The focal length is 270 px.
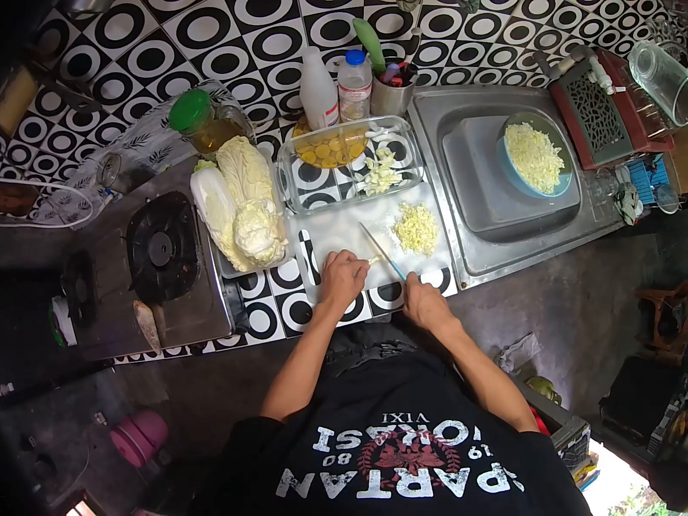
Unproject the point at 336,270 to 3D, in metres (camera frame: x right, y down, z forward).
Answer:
(-0.015, 0.024, 0.491)

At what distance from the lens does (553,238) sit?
0.54 meters

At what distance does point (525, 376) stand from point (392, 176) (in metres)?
1.59

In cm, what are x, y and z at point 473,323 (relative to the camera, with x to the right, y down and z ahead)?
(72.7, 37.1, 133.8)

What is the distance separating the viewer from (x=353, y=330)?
1.776ft

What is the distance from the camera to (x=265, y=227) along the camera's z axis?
1.363 feet

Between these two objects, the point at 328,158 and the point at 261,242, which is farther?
the point at 328,158

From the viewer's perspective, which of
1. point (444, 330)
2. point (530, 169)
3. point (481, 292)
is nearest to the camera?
point (444, 330)

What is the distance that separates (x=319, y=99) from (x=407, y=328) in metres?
0.50

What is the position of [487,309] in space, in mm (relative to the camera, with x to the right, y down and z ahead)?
(818, 300, 1341)

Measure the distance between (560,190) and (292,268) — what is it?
2.091 ft

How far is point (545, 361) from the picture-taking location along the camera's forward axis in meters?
1.29

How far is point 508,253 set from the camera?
53.9 centimetres

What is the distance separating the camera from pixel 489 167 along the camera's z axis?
51.7 cm

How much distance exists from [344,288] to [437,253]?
226 mm

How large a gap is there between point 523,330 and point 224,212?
1.68 m

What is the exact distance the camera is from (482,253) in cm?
54.7

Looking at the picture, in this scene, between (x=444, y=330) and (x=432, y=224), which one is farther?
(x=432, y=224)

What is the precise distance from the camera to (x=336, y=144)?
55.9 cm

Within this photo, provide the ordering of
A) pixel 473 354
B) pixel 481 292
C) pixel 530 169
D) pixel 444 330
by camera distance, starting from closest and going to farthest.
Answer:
pixel 473 354, pixel 444 330, pixel 530 169, pixel 481 292

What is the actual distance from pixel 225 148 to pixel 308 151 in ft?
0.65

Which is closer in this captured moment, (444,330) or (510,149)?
(444,330)

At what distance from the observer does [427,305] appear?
429 mm
